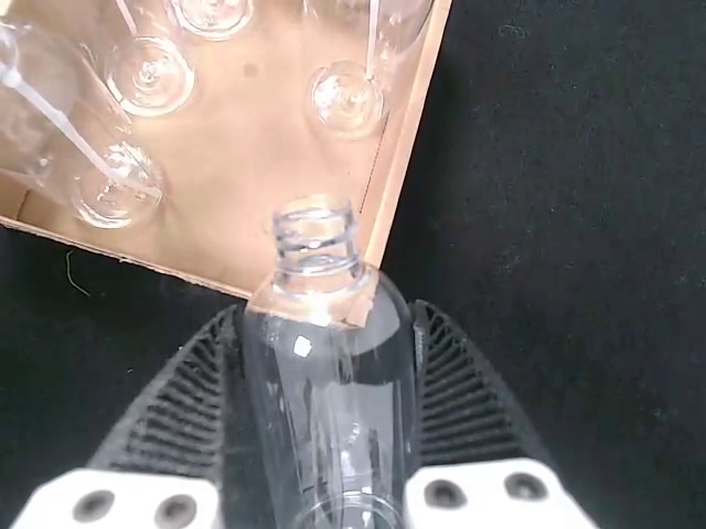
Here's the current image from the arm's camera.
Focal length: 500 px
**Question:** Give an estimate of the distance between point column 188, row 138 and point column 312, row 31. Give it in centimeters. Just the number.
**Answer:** 7.9

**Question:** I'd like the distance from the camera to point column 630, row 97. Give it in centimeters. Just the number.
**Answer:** 25.5

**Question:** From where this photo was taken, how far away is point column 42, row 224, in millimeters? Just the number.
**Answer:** 217

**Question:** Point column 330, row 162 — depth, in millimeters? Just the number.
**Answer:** 233

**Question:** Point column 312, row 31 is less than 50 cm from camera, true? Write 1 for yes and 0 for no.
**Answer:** 1

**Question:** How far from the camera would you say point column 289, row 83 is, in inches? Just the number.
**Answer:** 9.3

